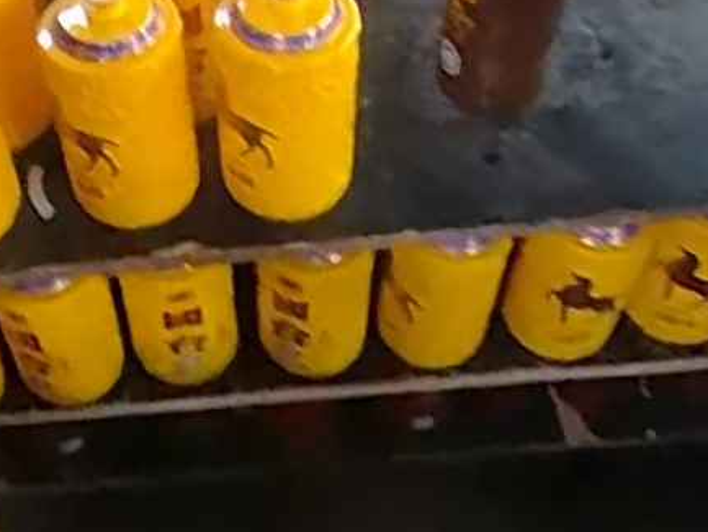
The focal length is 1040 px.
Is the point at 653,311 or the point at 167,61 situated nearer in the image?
the point at 167,61

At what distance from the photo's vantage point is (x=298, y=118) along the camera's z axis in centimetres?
63.2

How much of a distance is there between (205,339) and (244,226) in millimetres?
129

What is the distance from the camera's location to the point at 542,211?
2.434 feet

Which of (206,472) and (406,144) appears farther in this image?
(206,472)

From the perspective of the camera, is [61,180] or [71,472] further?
[71,472]

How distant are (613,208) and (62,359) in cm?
42.2

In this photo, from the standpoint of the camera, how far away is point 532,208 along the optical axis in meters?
0.75

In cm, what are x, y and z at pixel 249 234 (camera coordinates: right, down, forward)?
(-7.4, -2.2, 73.6)

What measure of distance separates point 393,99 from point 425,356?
0.22 meters

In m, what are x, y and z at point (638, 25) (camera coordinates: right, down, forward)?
(0.229, -0.197, 0.879)

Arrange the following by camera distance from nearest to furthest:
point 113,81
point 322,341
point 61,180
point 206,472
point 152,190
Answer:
point 113,81 < point 152,190 < point 61,180 < point 322,341 < point 206,472

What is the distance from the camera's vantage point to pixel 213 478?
100.6cm

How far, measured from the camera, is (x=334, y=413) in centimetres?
102.9

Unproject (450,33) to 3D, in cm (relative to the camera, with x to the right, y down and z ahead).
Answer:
(7.0, -17.0, 77.1)

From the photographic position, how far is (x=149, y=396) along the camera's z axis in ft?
2.77

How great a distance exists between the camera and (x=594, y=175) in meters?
0.78

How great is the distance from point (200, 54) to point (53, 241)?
6.61 inches

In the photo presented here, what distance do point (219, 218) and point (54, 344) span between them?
16.7 centimetres

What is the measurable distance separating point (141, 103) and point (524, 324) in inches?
16.00

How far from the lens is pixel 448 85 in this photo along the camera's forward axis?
2.659 ft

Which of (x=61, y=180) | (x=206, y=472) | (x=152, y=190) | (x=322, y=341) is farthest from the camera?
(x=206, y=472)

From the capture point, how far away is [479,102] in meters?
0.81
